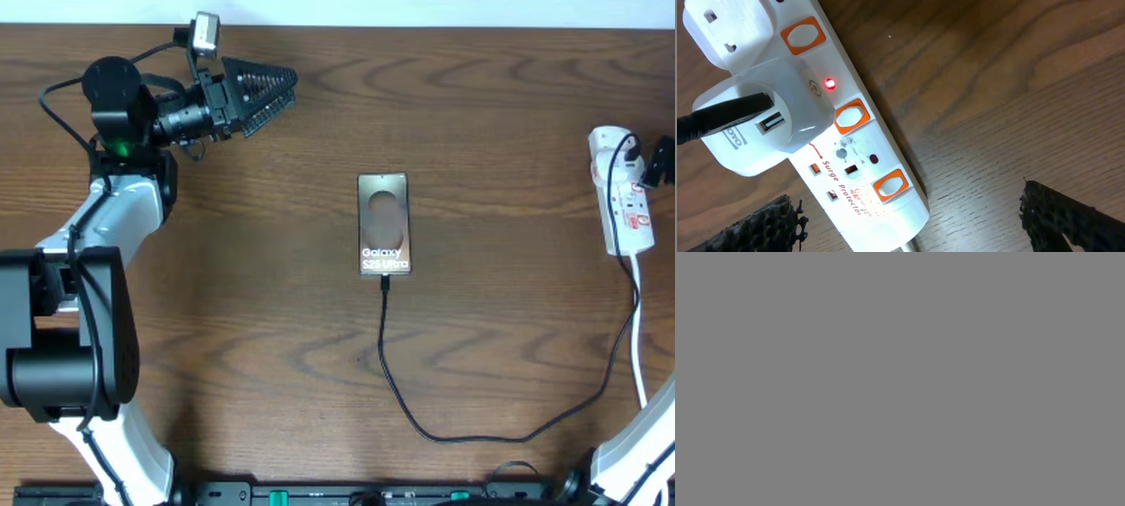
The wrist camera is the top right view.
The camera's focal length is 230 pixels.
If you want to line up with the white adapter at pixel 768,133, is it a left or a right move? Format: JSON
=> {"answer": "left"}
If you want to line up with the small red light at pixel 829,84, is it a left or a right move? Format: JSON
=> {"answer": "left"}
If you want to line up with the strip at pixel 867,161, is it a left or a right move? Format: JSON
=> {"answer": "left"}
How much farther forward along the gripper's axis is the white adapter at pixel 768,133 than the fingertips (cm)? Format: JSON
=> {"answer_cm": 2.7}
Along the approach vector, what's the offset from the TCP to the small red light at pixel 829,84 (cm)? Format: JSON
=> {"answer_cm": 6.5}
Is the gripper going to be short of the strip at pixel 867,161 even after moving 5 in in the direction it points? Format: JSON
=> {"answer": false}
